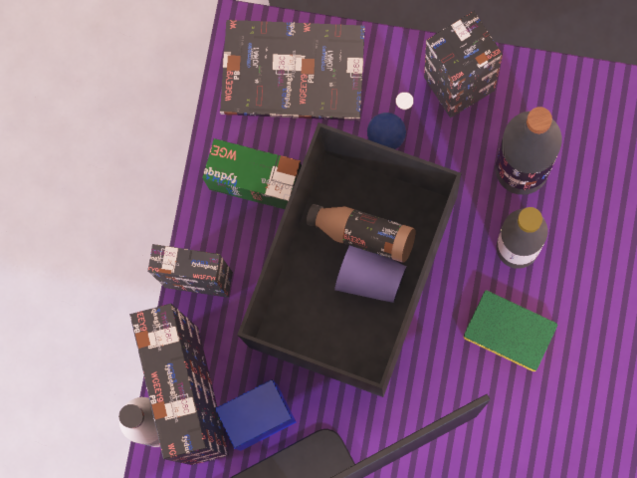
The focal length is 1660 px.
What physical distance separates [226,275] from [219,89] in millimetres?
287

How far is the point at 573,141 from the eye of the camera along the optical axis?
2341mm

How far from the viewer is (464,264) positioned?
2320 mm

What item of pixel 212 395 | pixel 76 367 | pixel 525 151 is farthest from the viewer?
pixel 76 367

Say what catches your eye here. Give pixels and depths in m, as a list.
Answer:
- bottle (528, 151): 2.121 m

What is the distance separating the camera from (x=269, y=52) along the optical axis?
2.369 m

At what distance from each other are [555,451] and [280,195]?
0.515 m

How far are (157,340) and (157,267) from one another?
155mm

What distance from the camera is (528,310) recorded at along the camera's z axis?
228.0 centimetres

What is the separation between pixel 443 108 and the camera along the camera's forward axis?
7.735 feet

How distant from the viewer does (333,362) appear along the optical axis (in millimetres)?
2304

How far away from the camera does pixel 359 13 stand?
9.860 feet

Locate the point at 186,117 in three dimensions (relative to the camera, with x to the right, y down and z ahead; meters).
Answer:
(-0.242, -0.224, 3.051)

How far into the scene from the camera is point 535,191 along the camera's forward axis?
2332 mm

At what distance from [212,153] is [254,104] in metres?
0.124

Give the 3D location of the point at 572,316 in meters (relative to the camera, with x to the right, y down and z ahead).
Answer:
(0.353, 0.107, 2.301)

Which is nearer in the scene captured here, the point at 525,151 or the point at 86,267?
the point at 525,151

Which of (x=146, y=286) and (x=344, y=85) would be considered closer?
(x=344, y=85)
